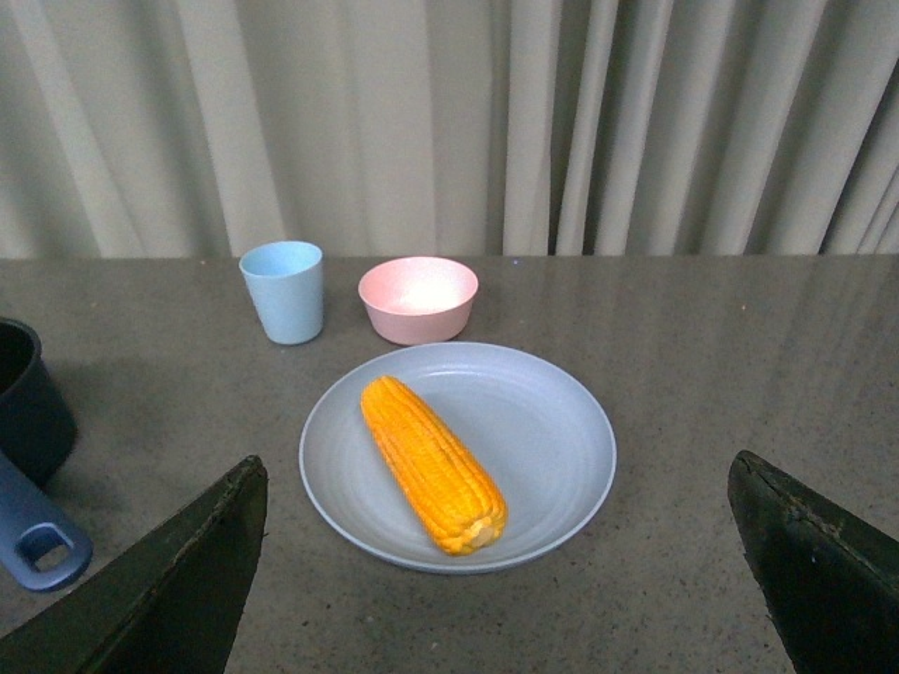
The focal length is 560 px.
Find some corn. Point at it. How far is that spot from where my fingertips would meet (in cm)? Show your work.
Where the fingertips would meet: pixel (494, 469), depth ≈ 10.0 cm
Corn: pixel (451, 492), depth ≈ 33.9 cm
Ahead = object depth - fingertip depth = 33.9 - 10.0 = 23.9 cm
Right of the fingertips ≈ -0.7 cm
Down from the fingertips ≈ 6.7 cm
Straight-line distance = √(ahead² + right² + down²) = √(23.9² + (-0.7)² + 6.7²) = 24.8 cm
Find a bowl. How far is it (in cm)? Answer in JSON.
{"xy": [419, 298], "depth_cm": 61.4}
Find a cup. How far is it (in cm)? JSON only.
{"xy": [38, 428], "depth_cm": 39.6}
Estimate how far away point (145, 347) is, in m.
0.555
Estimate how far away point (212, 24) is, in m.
0.569
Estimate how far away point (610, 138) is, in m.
0.643
